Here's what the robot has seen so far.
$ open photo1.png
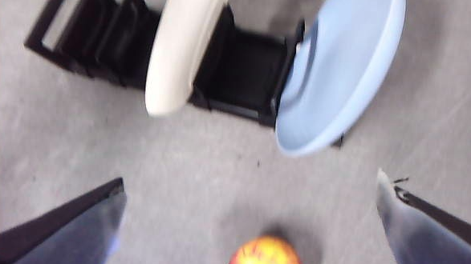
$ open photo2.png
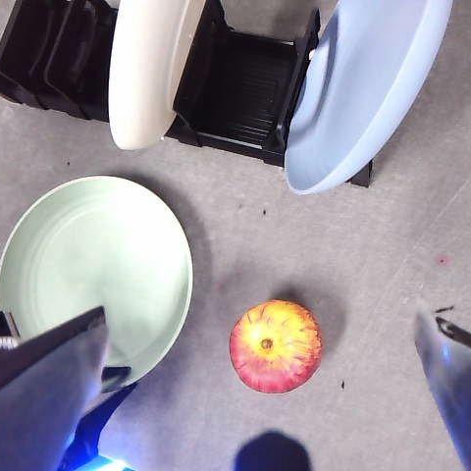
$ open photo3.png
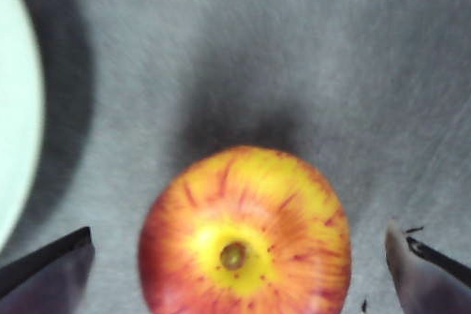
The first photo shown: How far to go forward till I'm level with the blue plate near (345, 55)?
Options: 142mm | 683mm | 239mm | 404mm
239mm
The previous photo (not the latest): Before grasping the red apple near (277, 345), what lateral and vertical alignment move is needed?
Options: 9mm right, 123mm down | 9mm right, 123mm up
9mm right, 123mm down
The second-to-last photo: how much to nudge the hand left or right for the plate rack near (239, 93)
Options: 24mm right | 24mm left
24mm left
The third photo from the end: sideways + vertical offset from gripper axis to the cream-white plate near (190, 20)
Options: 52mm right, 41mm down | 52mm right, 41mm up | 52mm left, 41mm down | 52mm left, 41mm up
52mm left, 41mm up
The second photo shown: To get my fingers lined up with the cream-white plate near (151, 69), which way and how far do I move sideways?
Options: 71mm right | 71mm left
71mm left
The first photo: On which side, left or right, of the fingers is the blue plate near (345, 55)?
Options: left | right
right
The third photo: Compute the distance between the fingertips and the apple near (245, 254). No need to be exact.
10mm
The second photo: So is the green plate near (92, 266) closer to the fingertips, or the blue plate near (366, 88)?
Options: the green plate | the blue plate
the blue plate
